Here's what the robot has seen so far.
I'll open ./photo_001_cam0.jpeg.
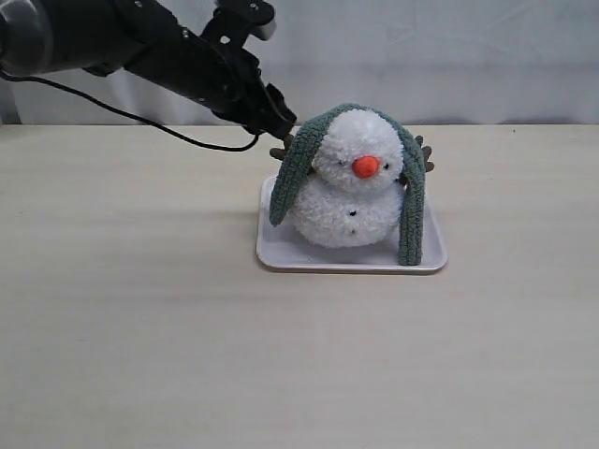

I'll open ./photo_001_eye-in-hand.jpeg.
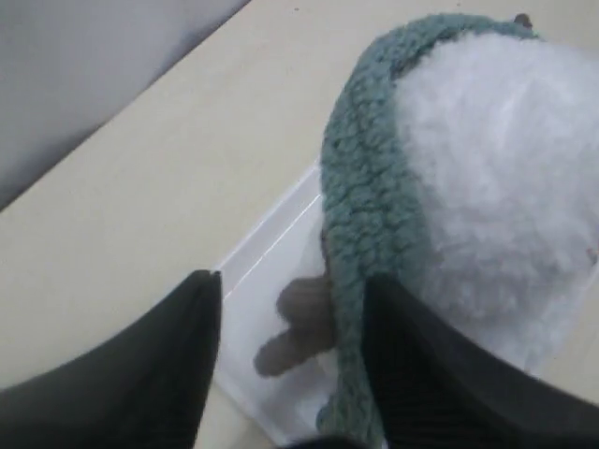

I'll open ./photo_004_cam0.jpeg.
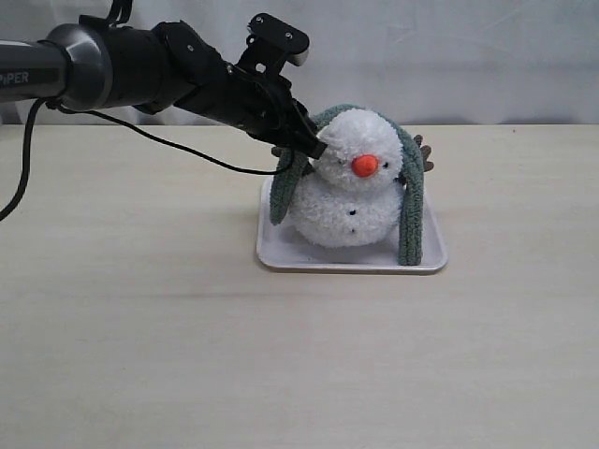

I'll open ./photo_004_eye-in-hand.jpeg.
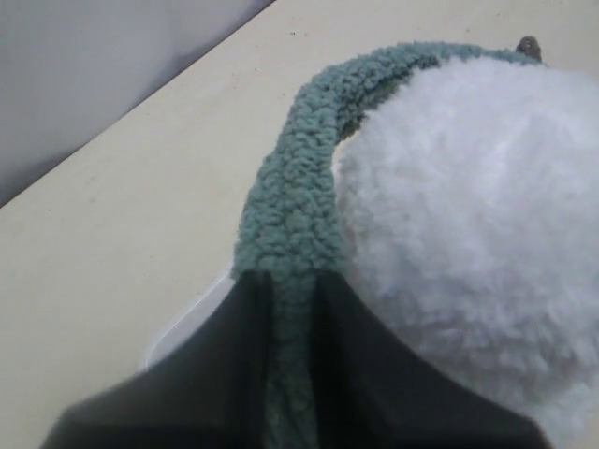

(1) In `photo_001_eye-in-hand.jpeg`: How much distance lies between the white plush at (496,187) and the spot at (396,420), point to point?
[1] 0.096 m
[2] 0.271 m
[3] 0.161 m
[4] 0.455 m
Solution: [1] 0.096 m
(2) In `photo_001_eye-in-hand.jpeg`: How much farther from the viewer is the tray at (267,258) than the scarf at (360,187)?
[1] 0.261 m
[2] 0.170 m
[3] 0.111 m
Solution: [2] 0.170 m
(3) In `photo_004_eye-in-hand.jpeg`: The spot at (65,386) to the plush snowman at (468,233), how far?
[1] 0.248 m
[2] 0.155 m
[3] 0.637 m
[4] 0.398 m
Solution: [1] 0.248 m
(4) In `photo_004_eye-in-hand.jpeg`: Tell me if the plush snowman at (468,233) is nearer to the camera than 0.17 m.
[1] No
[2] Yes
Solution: [2] Yes
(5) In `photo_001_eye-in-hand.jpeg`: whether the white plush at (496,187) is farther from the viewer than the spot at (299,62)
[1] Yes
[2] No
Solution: [2] No
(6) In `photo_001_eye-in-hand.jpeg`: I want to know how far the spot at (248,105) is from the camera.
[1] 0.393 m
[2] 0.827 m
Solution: [1] 0.393 m
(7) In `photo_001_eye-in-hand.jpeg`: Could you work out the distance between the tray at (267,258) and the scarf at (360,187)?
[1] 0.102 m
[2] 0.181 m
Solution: [2] 0.181 m
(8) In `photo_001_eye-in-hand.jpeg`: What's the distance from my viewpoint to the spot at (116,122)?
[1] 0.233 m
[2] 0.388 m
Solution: [2] 0.388 m
